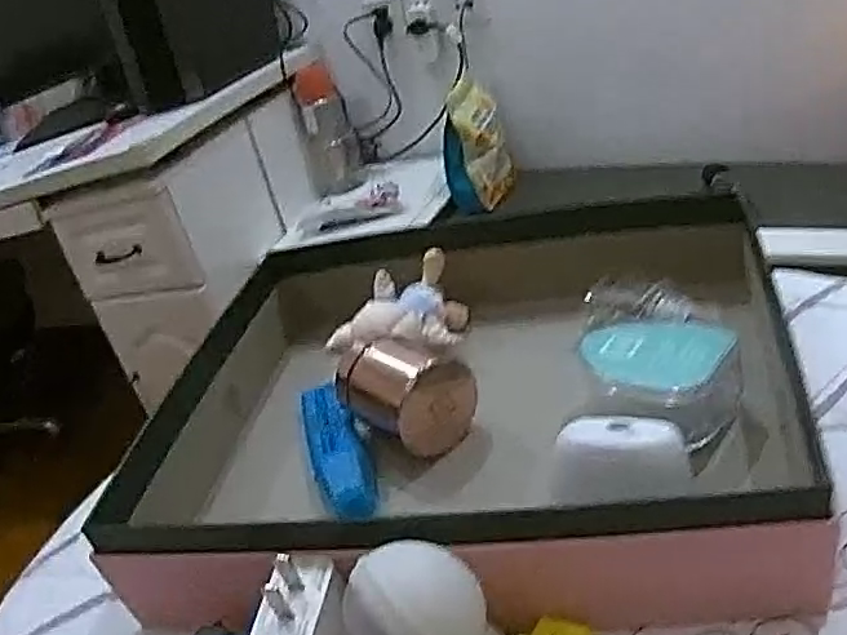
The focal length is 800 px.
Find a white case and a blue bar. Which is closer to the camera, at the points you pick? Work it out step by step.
White case: pixel (621, 456), depth ≈ 25.9 cm
Blue bar: pixel (338, 452), depth ≈ 34.7 cm
Depths: 25.9 < 34.7
Answer: white case
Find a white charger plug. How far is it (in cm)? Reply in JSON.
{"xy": [292, 620], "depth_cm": 24.2}
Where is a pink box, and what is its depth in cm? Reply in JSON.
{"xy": [502, 574], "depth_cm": 25.8}
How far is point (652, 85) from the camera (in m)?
1.319
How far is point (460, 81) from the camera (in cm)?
133.4
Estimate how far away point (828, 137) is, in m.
1.286
